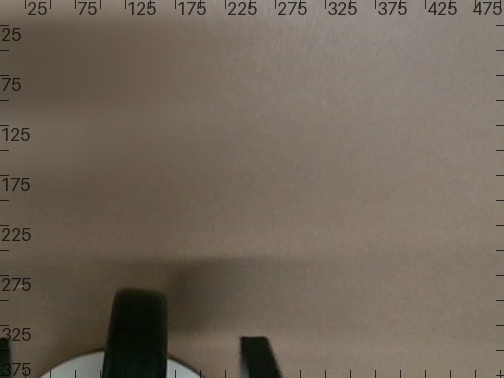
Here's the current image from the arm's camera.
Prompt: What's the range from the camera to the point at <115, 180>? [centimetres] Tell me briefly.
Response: 20.4 cm or so.

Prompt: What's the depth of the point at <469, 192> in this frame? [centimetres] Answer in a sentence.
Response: The depth is 22.3 cm.

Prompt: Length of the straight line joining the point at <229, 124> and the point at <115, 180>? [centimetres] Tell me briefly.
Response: Roughly 4.3 cm.

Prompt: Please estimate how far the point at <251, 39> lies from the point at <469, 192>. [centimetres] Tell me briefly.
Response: Straight line: 9.3 cm.

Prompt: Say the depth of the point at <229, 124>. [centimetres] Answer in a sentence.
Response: It's roughly 20.4 cm from the lens.

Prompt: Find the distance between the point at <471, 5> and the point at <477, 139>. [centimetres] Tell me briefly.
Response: ~4.5 cm

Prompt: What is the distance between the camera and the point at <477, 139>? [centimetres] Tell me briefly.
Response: About 21.8 cm from the camera.

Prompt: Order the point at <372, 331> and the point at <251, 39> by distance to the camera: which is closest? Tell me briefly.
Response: The point at <251, 39>, by the look of it.

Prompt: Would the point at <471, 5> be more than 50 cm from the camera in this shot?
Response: nope

